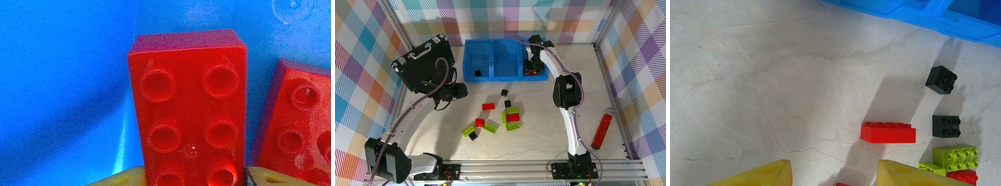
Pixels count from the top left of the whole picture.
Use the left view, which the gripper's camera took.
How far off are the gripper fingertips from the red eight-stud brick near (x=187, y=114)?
The gap is 3.0 cm.
